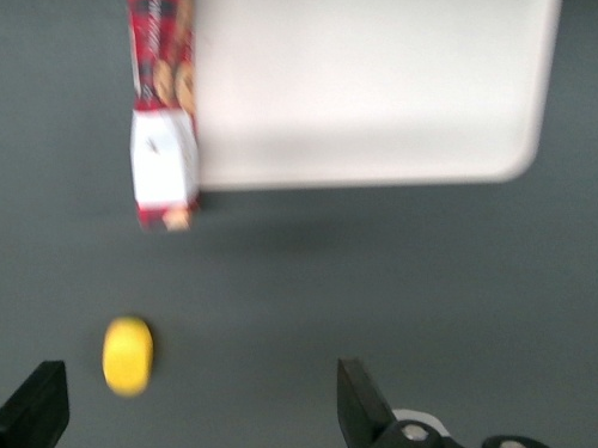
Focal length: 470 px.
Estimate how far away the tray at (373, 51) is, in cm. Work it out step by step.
Real span ≈ 32.7 cm
Edges: (196, 54), (550, 54)
Span in the image = 550 - 196 = 354 px
Distance from the camera = focal length * real span / span in the image = 470 * 32.7 / 354 = 43.4 cm
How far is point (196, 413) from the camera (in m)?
0.539
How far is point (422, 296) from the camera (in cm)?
49.6
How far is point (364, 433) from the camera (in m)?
0.116
